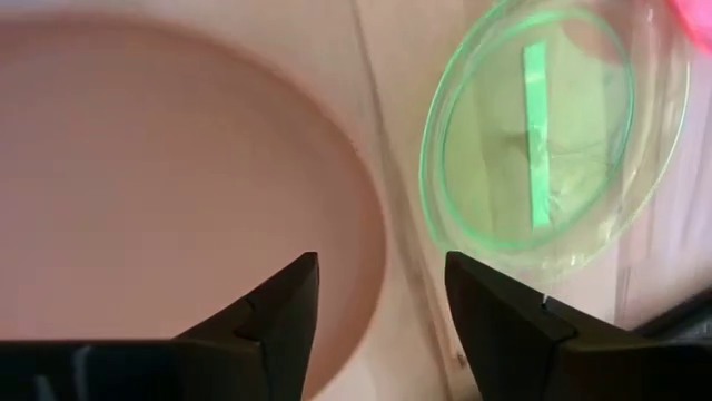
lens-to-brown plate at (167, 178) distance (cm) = 13.4
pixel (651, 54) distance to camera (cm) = 18.9
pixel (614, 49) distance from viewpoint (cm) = 18.0
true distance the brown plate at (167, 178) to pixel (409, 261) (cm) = 11.7
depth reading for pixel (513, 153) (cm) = 18.3
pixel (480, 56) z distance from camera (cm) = 15.8
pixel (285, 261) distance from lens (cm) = 16.2
